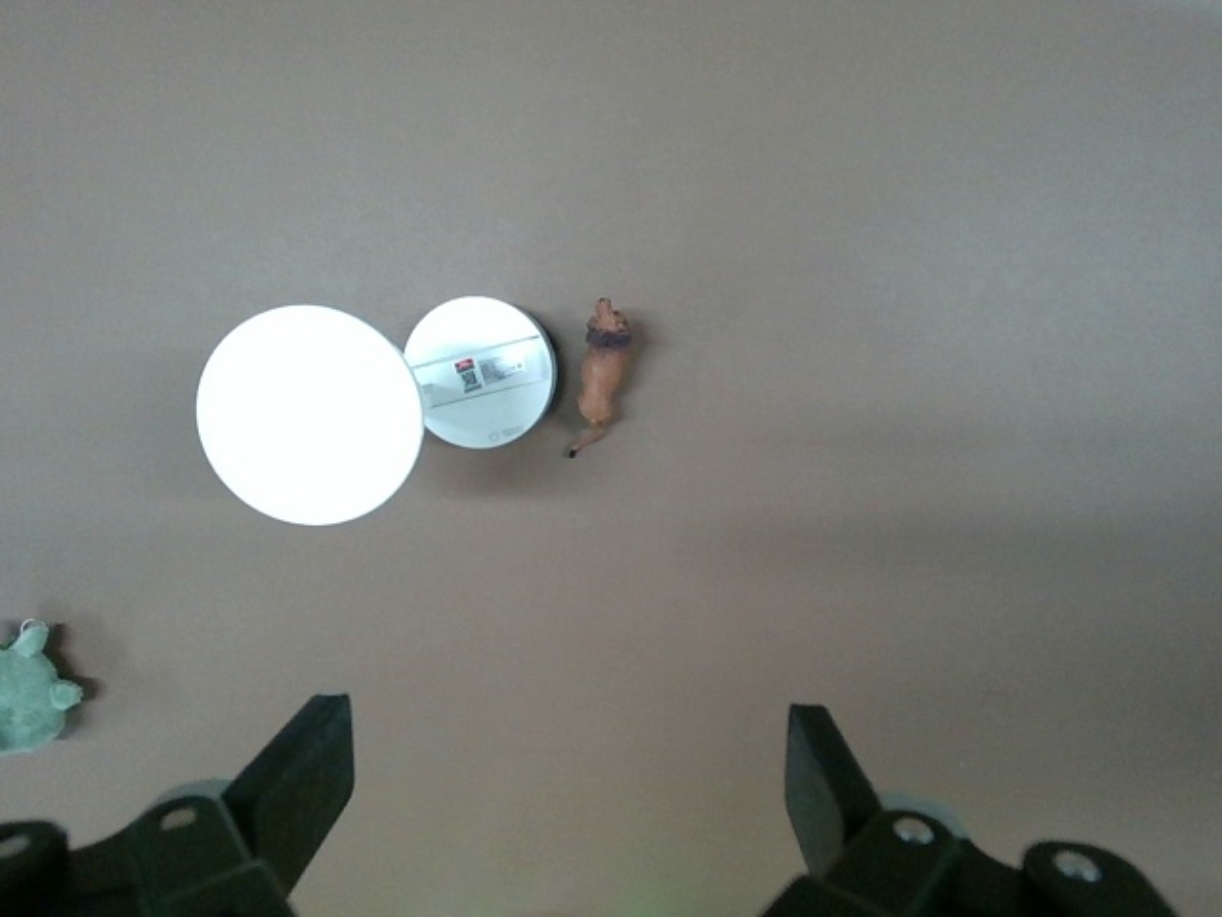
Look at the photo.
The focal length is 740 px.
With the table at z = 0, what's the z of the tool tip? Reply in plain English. The tips are 18.0in up.
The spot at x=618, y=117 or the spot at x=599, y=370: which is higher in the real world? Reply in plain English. It's the spot at x=599, y=370.
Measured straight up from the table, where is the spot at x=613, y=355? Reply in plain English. Its height is 2.5in.
